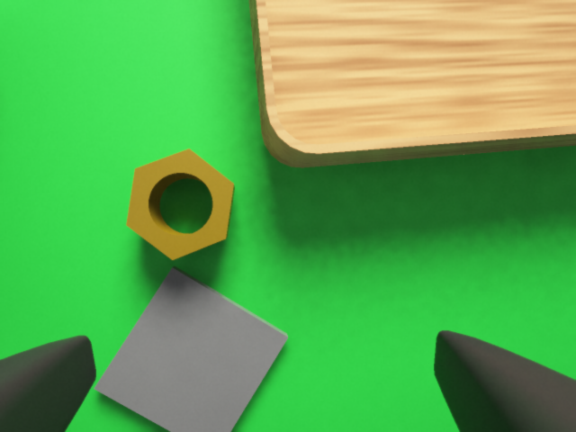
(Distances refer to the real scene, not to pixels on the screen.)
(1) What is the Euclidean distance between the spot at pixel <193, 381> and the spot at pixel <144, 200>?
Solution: 8.0 centimetres.
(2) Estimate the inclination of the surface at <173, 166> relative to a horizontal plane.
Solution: 0°.
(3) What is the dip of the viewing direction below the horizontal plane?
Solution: 83°.
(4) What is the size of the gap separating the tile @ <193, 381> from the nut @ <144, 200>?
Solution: 0.5 centimetres.
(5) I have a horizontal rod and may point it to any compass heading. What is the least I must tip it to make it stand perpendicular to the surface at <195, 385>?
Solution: 90°.
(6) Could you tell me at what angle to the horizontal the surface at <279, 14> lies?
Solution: 0°.
